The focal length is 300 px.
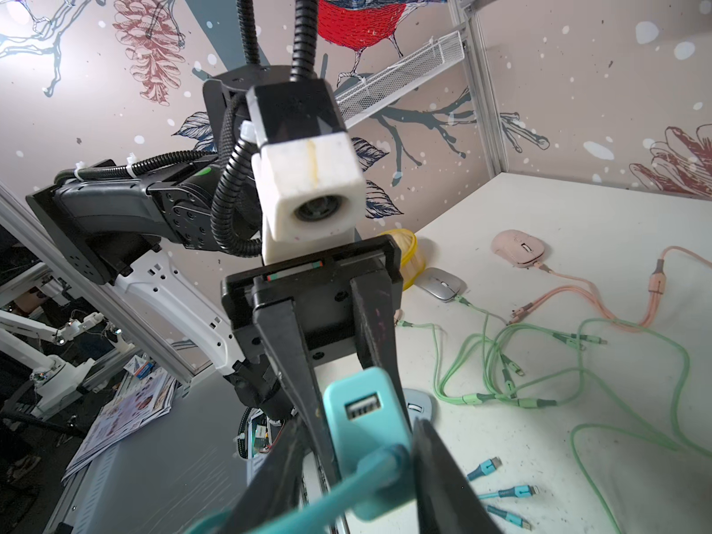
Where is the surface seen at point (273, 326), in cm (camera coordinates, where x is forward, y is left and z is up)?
(14.3, 3.9, -2.6)

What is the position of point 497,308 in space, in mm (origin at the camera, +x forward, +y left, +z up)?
(506, -240, -65)

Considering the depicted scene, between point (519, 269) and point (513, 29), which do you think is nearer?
point (519, 269)

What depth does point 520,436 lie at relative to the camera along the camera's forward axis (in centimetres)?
35.5

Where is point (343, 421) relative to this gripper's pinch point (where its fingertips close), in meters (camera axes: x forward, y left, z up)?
(0.009, 0.005, 0.000)

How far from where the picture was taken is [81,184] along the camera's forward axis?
304 millimetres

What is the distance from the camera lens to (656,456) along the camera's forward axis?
0.291 m

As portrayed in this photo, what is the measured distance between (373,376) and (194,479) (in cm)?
59.3

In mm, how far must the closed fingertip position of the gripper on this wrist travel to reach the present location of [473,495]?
39

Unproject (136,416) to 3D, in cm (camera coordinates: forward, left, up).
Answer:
(73.7, 53.5, -34.0)

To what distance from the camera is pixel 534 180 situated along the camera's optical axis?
2.453 ft

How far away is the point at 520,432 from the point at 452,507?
370 mm

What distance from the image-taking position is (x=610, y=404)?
0.338 m

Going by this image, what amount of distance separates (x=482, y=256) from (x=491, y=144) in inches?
15.37

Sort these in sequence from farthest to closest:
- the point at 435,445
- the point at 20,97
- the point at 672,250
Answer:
the point at 20,97
the point at 672,250
the point at 435,445

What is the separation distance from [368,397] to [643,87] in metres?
0.719

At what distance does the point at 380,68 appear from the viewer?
710 millimetres

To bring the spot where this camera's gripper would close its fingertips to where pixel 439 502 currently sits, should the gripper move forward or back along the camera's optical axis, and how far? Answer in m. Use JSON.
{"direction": "back", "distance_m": 0.030}

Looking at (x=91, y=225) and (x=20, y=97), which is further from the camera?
(x=20, y=97)

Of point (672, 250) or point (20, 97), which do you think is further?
point (20, 97)

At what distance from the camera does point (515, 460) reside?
1.117 feet

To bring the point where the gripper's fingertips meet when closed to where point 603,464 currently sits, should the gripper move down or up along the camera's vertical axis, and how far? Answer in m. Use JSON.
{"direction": "down", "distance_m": 0.137}

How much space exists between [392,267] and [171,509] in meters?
0.594

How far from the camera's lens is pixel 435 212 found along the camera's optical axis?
35.10 inches

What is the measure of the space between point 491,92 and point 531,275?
51.7cm

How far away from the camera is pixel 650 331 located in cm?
37.2

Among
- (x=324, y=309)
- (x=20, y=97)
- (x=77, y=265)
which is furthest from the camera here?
(x=20, y=97)
